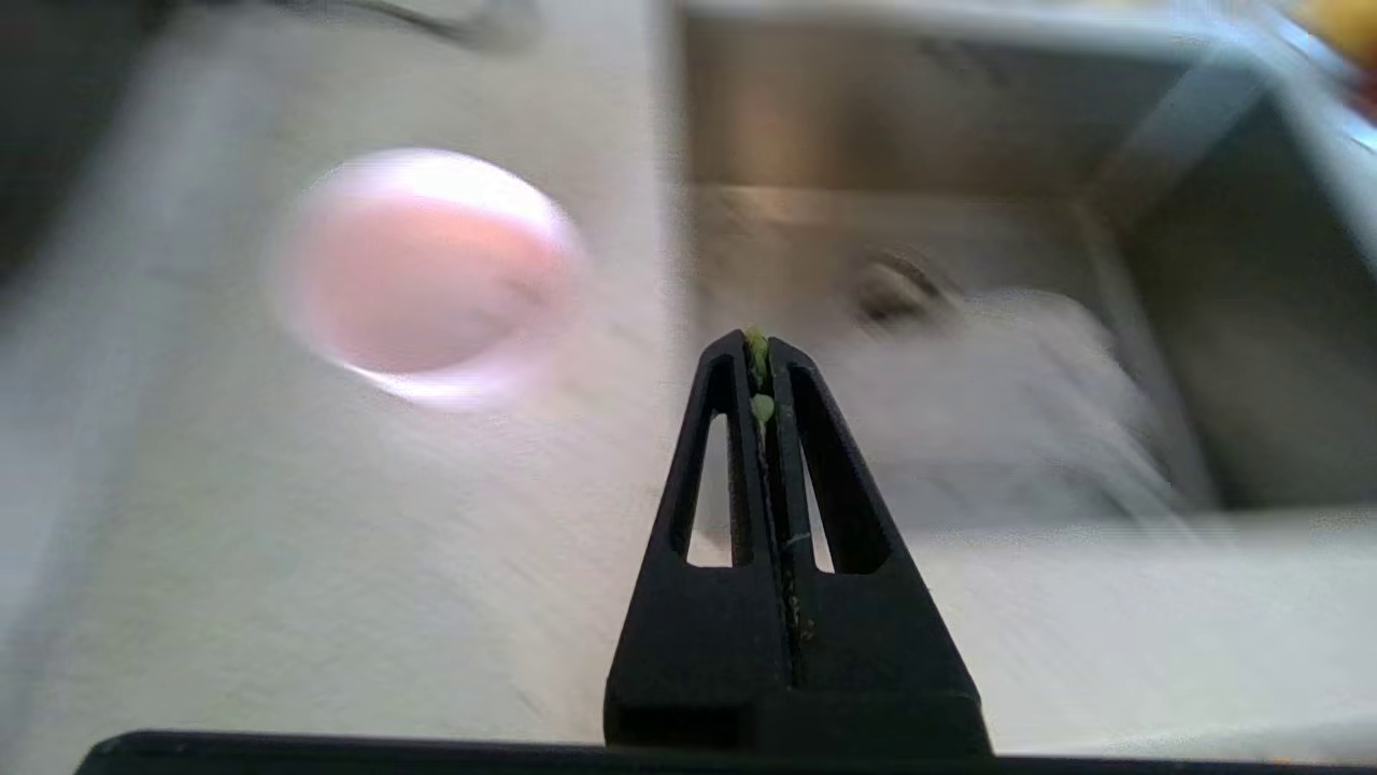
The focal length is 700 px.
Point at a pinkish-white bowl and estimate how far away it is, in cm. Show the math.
Pixel: (425, 273)
Endpoints: (372, 381), (490, 163)
Size in the image = sqrt((490 - 372)^2 + (381 - 163)^2) = 248 px
Actual size ≈ 12.7 cm
Distance = focal length * actual size / size in the image = 700 * 12.7 / 248 = 35.8 cm
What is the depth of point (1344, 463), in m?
0.52
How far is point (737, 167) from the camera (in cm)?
66.6
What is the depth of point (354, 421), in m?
0.32
